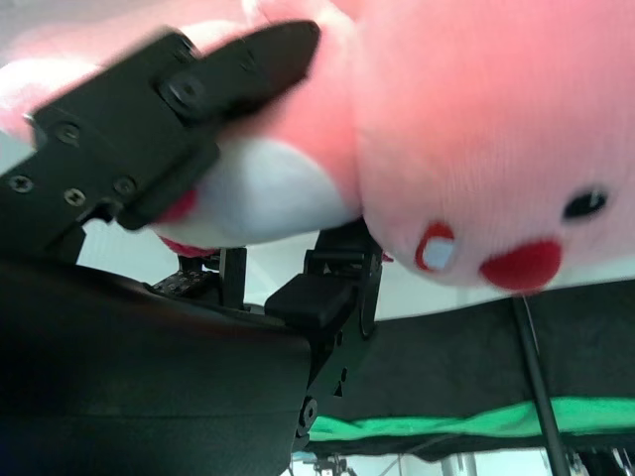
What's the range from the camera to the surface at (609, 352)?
58.7cm

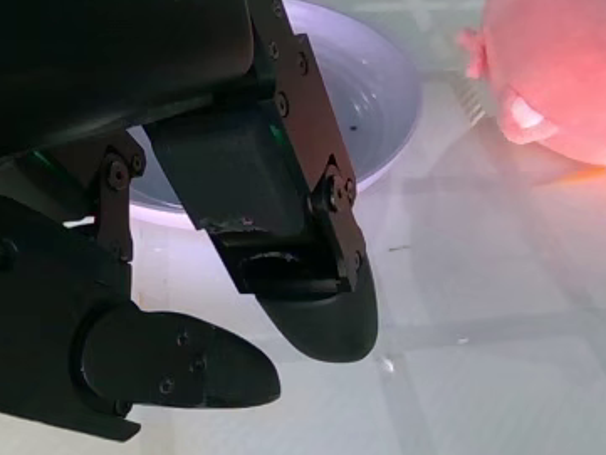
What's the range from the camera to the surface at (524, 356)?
26.1cm

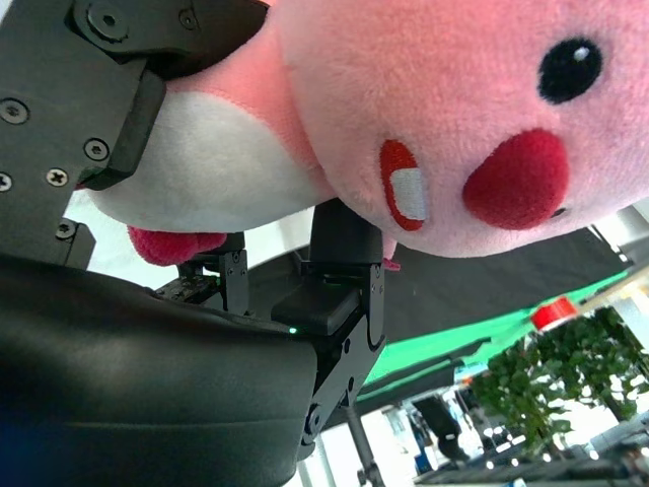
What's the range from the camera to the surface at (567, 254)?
81.6cm

